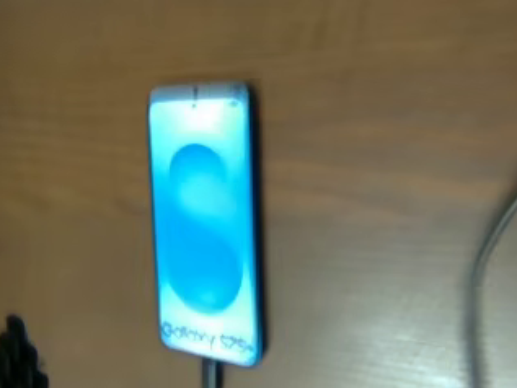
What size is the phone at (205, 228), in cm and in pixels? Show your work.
Physical size: about 16.3 cm
Opposite edges: (199, 83), (211, 357)
Size in pixels = sqrt((211 - 199)^2 + (357 - 83)^2) = 274 px
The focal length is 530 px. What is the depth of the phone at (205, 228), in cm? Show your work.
Depth = focal length * physical size / size in pixels = 530 * 16.3 / 274 = 31.5 cm
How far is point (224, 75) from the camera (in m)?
0.307
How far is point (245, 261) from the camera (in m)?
0.300
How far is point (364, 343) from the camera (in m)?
0.280
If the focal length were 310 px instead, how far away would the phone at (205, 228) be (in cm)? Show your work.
Depth = focal length * physical size / size in pixels = 310 * 16.3 / 274 = 18.4 cm
